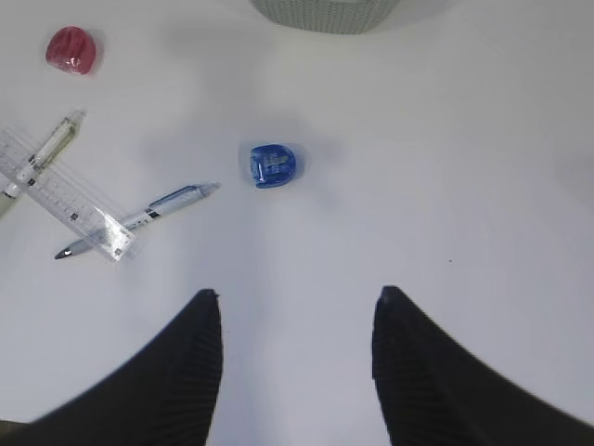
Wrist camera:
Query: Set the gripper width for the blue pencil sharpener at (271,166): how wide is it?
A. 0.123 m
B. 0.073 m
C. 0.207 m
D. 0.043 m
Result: D. 0.043 m
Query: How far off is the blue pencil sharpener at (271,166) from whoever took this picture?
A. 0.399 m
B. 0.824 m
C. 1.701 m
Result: A. 0.399 m
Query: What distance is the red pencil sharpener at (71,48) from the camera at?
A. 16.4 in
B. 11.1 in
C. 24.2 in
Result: A. 16.4 in
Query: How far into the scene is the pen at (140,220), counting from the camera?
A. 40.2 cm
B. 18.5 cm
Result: A. 40.2 cm
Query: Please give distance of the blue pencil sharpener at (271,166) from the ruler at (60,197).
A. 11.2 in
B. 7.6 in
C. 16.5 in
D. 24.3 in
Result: B. 7.6 in
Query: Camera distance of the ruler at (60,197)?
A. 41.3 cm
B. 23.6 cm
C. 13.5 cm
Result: A. 41.3 cm
